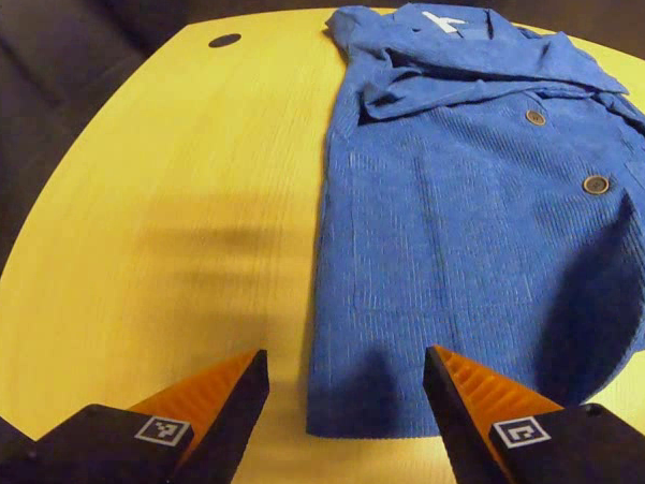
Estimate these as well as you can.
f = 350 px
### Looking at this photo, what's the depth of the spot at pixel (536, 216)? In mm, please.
The spot at pixel (536, 216) sits about 215 millimetres away.

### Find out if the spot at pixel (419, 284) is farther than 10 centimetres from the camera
yes

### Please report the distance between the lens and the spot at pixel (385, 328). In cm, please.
Its depth is about 19.3 centimetres.

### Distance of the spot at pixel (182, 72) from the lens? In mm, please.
It's about 415 millimetres away.

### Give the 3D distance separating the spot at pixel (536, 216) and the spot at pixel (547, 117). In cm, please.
Around 14.9 centimetres, point to point.

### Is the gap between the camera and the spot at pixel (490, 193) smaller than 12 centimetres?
no

